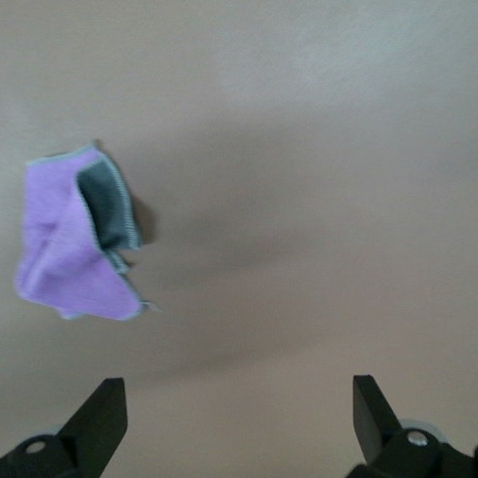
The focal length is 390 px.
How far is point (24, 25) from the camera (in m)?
0.364
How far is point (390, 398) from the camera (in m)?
0.492
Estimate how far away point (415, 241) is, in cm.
41.7
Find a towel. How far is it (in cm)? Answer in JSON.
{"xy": [79, 213], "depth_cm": 39.7}
